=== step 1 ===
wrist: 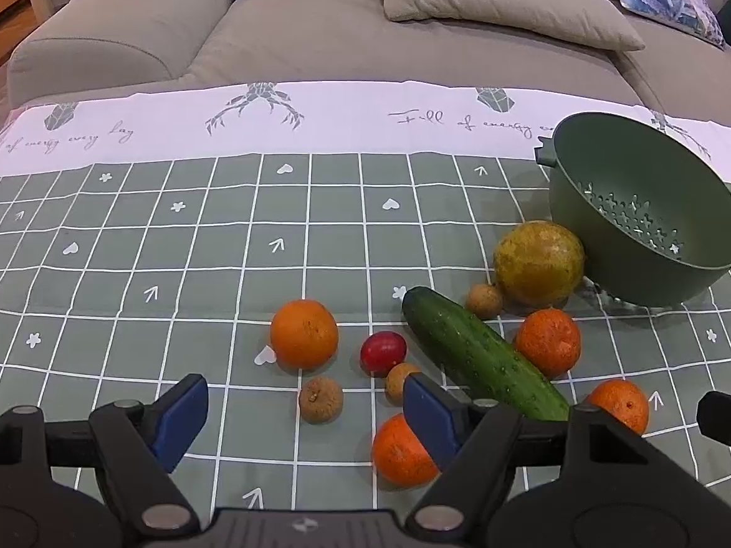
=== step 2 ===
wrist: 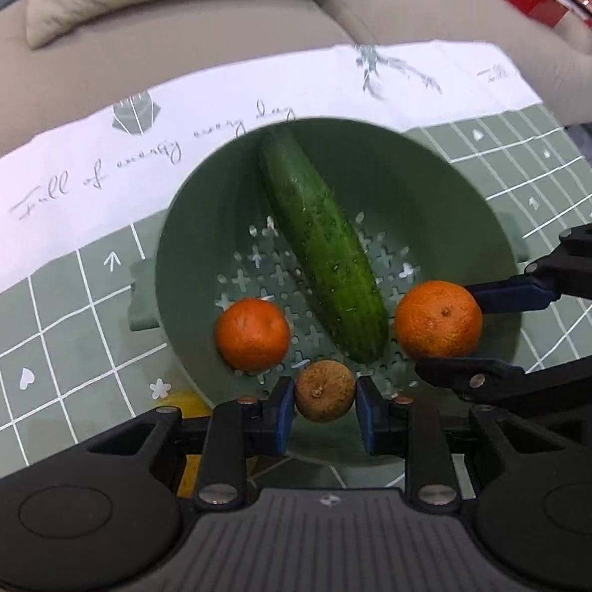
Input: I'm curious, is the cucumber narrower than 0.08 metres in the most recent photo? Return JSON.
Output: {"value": true}
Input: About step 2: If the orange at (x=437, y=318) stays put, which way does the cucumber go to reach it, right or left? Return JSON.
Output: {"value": "right"}
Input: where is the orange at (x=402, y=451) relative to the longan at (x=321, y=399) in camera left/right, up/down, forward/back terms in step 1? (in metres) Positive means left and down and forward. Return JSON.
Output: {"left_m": -0.043, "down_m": 0.022, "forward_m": -0.035}
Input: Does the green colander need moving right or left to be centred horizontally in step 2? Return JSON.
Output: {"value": "left"}
